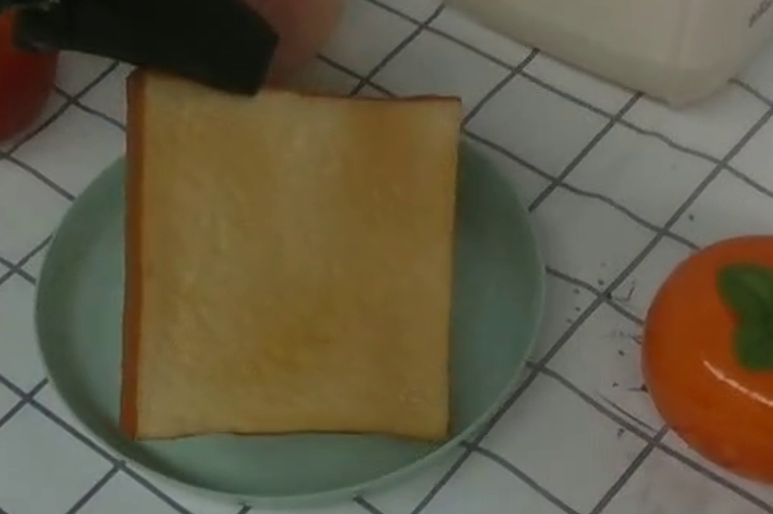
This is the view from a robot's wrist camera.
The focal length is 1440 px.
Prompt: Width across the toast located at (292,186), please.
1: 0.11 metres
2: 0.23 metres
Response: 1

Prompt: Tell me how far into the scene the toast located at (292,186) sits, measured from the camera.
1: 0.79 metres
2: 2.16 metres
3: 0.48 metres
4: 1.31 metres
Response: 3

